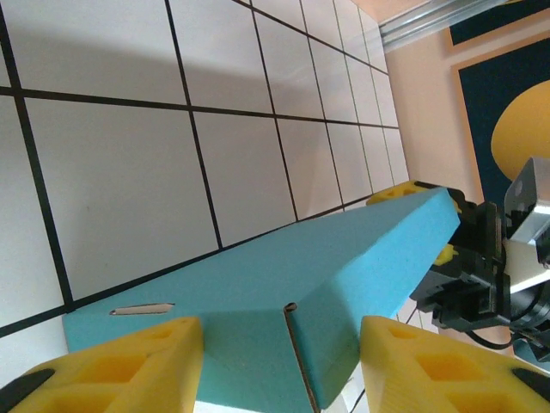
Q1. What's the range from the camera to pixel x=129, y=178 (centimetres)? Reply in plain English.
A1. Depth: 18.9 centimeters.

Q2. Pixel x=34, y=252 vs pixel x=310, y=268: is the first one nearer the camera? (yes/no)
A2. No.

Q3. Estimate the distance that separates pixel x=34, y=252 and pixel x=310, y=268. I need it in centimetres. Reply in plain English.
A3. approx 12.3 centimeters

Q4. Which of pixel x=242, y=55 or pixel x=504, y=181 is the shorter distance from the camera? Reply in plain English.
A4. It's pixel x=242, y=55.

